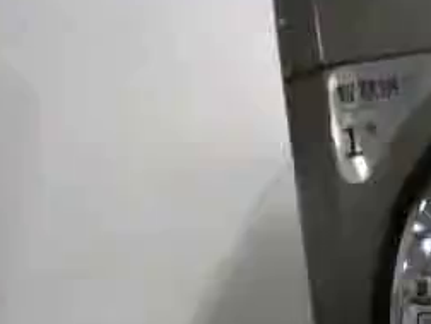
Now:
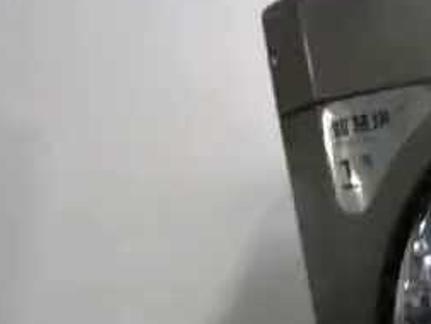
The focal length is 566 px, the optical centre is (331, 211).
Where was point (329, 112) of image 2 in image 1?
[335, 77]
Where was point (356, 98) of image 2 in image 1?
[364, 64]
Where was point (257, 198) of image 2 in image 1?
[257, 172]
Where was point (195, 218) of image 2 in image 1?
[194, 189]
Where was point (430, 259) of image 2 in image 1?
[429, 241]
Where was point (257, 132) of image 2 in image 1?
[261, 106]
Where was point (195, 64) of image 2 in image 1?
[202, 32]
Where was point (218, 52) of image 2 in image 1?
[225, 21]
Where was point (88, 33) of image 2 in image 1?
out of view
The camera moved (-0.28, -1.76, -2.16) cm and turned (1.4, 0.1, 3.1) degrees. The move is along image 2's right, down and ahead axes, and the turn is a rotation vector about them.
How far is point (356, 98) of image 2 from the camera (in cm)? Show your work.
Match in image 1: (364, 64)
Lens distortion: small
Without the rotation = (364, 64) rotated by (-1.4, -0.1, -3.1) degrees = (355, 77)
Parallax in y = 77 - 98 = -21 px
Pixels from centre = 77 - 211 = -134 px
Depth = (focal length · move down - pixels from centre · move ahead) / parallax = (566 · (-1.76) - (-134) · (-2.16)) / (-21) = (-996.16 - 289.44) / (-21) = -1285.6 / (-21) = 61.2 cm
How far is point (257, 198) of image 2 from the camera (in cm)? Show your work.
Match in image 1: (257, 172)
Lens distortion: small
Without the rotation = (257, 172) rotated by (-1.4, -0.1, -3.1) degrees = (254, 190)
Parallax in y = 190 - 198 = -8 px, too small to triangulate
Estimated depth ≈ 135.2 cm
